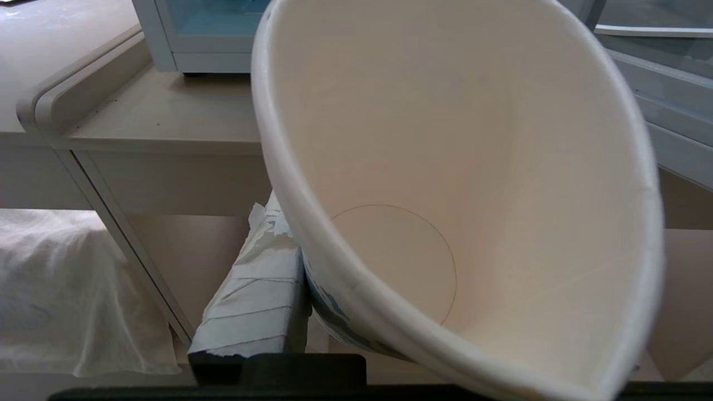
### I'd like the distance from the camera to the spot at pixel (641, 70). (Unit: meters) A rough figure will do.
The z-distance from the camera to the spot at pixel (641, 70) is 0.25 meters.

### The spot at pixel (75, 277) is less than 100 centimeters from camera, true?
yep

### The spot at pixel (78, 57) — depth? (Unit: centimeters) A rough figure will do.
The camera is separated from the spot at pixel (78, 57) by 45 centimeters.

